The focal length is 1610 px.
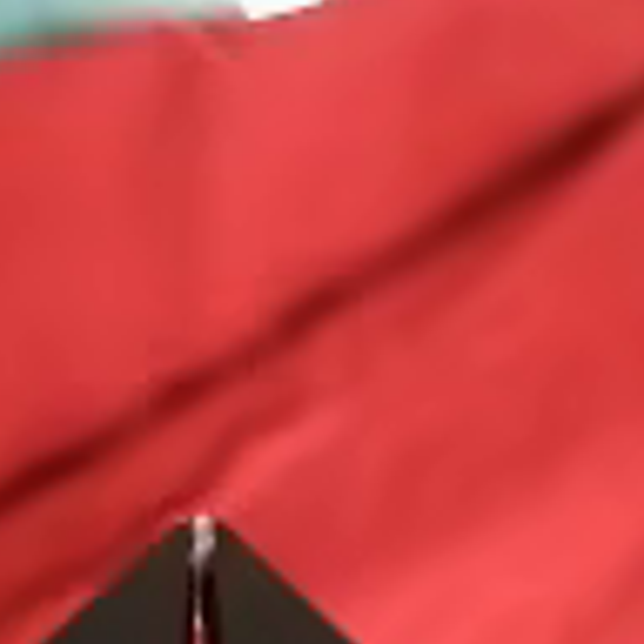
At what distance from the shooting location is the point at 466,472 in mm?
357

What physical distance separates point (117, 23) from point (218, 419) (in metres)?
0.078

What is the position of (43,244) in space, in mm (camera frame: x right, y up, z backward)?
(-50, 14, -286)

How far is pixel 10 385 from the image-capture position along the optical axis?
0.284 meters

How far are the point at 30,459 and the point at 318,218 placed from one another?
8.1 cm

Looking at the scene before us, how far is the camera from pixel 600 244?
1.256 feet

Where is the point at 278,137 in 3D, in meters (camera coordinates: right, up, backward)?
(-0.009, 0.037, -0.321)

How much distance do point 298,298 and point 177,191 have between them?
0.038 metres

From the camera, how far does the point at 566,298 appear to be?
0.376 meters

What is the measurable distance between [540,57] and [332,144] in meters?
0.065

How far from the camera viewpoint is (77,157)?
290 millimetres

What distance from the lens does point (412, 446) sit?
0.346 m

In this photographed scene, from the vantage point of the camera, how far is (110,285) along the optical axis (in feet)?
0.970

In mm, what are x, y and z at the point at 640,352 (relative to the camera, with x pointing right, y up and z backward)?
(76, -7, -395)

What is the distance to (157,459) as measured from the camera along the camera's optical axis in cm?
30.2

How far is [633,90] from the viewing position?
39.3 centimetres

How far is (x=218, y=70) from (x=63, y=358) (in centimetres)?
6.4

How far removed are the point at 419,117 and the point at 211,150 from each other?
2.28 inches
